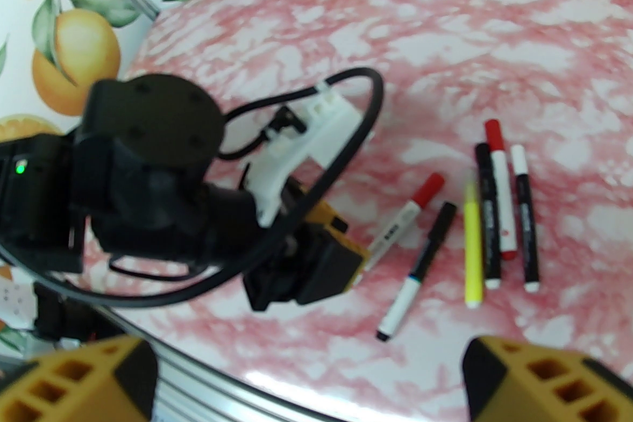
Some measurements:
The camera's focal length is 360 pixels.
Is the pens located at (x=474, y=248) to the gripper's left or to its right? right
At what distance from the camera does the pens located at (x=474, y=248) appear? ~11.7 inches
